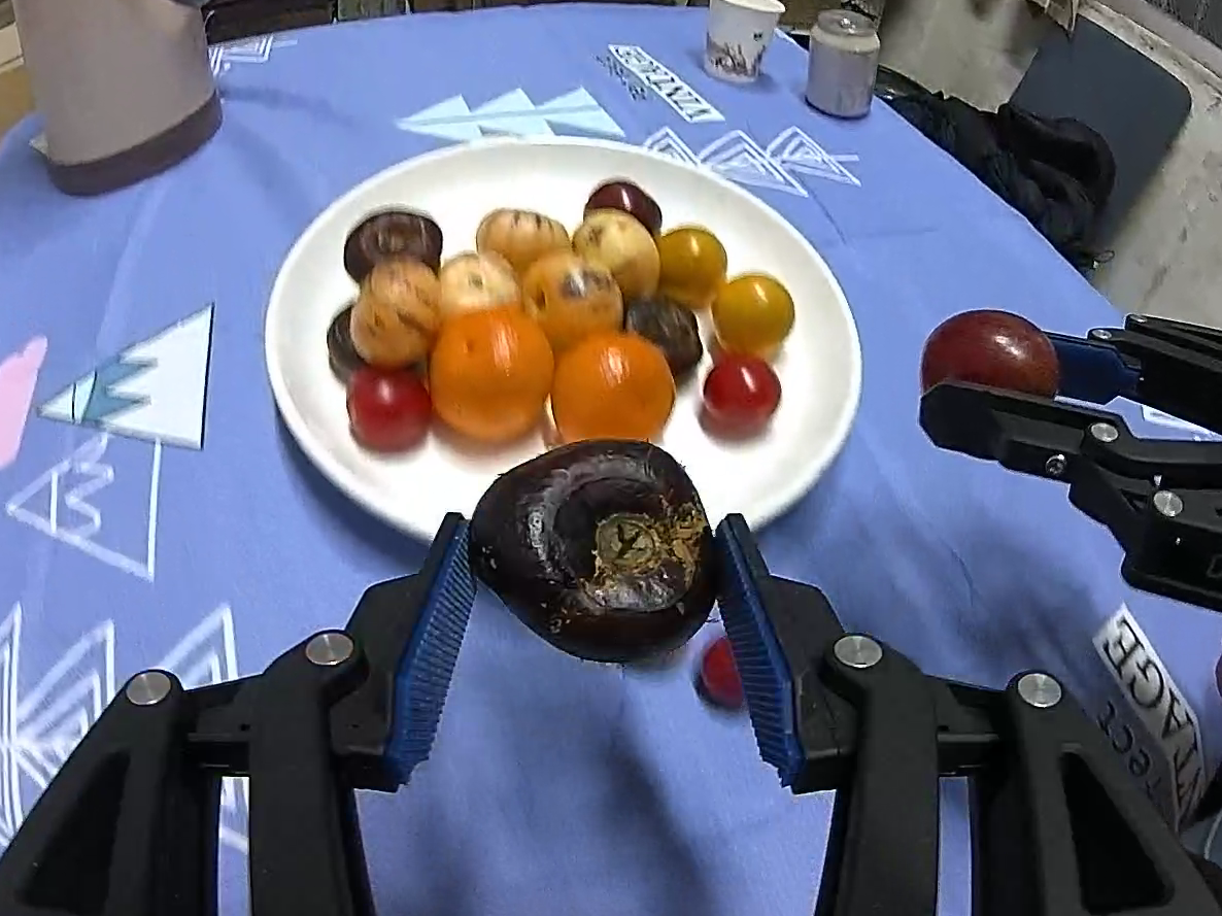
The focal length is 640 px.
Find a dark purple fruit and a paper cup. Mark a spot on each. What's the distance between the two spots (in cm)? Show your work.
Dark purple fruit: at (590, 539), depth ≈ 11.0 cm
Paper cup: at (745, 18), depth ≈ 50.1 cm
Offset in the image plane ≈ 37.4 cm
Depth offset = 50.1 - 11.0 = 39.1 cm
Total distance = √(offset in the image plane² + depth offset²) = √(37.4² + 39.1²) = 54.1 cm
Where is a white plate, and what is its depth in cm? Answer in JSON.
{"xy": [756, 478], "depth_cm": 23.8}
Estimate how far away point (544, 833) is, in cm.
15.5
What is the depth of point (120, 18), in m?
0.29
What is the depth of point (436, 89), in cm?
47.9
